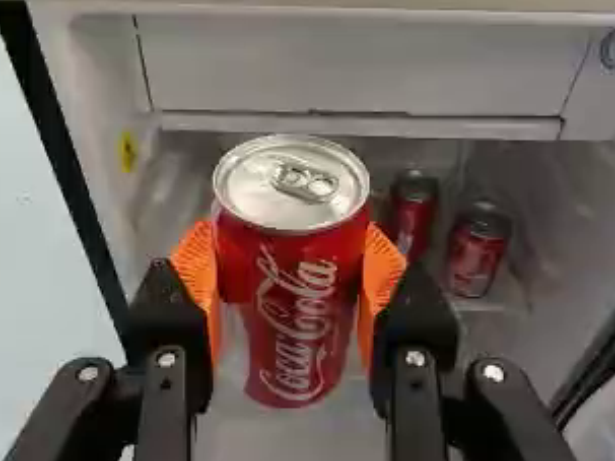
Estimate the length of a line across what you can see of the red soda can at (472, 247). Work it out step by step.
Real span ≈ 5.9 cm
Edge pixels: (448, 237), (500, 260)
Span in the image = √((500 - 448)² + (260 - 237)²) = 57 px
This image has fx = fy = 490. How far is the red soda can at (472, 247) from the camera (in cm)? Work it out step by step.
Depth = focal length × real span / span in the image = 490 × 5.9 / 57 = 50.7 cm
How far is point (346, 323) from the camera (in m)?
0.182
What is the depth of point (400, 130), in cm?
39.9
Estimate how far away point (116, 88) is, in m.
0.335
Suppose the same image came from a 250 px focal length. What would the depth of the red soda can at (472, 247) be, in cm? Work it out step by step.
Depth = focal length × real span / span in the image = 250 × 5.9 / 57 = 25.9 cm
